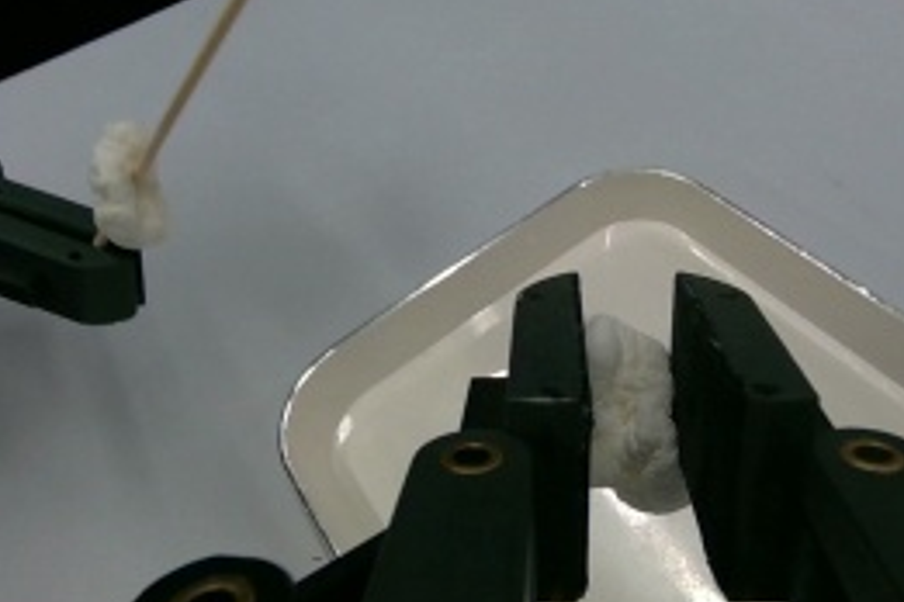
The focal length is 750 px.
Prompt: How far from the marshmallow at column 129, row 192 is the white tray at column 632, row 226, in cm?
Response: 15.0

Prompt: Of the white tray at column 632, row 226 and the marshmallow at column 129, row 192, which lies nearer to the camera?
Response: marshmallow

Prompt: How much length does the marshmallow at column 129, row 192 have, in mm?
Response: 29

